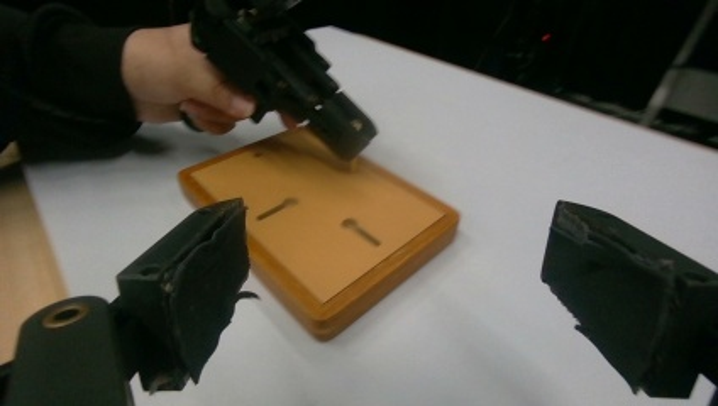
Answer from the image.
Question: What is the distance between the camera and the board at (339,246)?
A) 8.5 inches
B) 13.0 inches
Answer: A) 8.5 inches

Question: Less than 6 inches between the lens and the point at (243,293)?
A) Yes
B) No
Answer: B) No

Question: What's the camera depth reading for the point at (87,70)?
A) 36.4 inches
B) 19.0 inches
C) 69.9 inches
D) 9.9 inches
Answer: D) 9.9 inches

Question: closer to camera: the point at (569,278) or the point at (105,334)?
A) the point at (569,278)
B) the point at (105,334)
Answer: B) the point at (105,334)

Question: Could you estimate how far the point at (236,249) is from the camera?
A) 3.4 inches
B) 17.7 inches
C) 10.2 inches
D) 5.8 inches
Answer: A) 3.4 inches

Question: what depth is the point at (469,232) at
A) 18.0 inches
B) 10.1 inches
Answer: B) 10.1 inches

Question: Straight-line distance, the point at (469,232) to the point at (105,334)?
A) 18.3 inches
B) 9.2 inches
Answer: B) 9.2 inches

